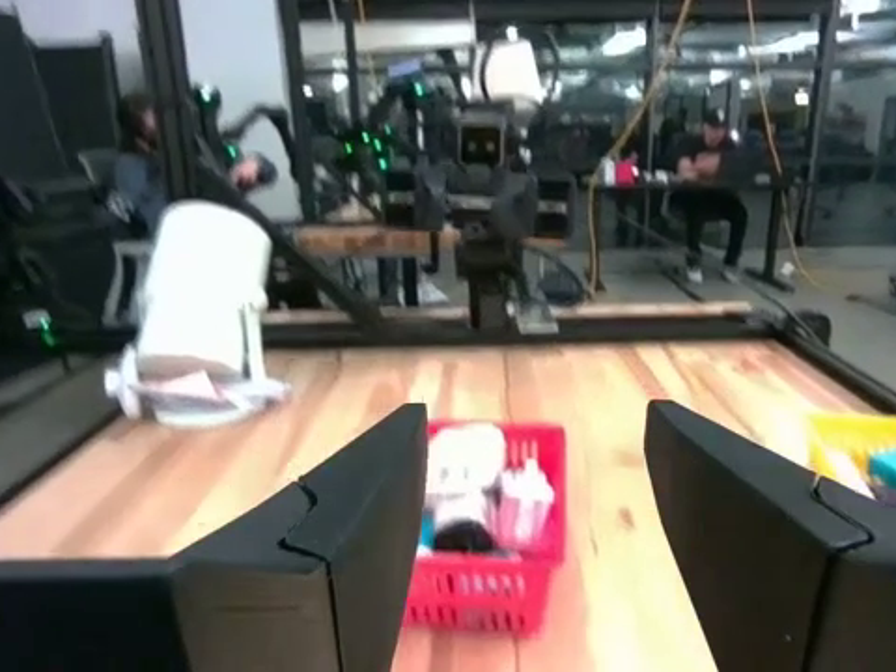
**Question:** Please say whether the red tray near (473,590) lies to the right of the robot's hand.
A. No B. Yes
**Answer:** A

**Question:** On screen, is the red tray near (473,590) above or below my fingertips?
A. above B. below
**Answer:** B

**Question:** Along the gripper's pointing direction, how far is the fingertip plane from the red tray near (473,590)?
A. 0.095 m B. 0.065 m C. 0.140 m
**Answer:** C

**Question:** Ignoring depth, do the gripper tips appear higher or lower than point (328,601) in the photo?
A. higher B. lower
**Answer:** A

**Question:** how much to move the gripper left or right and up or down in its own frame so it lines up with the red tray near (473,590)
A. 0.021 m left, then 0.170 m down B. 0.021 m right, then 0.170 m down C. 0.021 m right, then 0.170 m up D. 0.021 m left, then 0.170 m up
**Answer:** A

